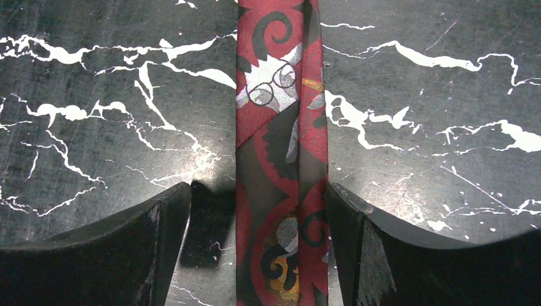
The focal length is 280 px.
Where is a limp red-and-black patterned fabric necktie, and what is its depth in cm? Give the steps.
Location: (282, 229)
Endpoints: (237, 152), (326, 152)
Apparent span = 326 − 237 = 89 px
True span ≈ 4.8 cm
Distance = focal length × true span / apparent span = 280 × 4.8 / 89 = 15.1 cm
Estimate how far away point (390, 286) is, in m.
0.073
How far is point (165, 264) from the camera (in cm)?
11.5
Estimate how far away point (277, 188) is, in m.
0.144
